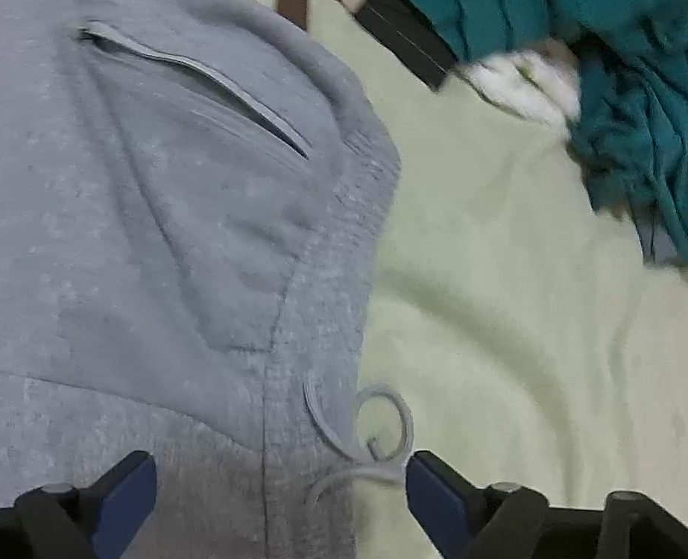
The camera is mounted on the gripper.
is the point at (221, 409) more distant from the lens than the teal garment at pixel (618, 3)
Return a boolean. false
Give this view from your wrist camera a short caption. Grey clothing spread out on a pale green cloth beneath a gripper.
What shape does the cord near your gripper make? A curling loop with loose ends
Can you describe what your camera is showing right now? A grey garment with a zipped pocket and a drawstring lies on a pale green cloth, with other fabric items, including a teal one, bunched up at the top right and gripper fingers at the bottom.
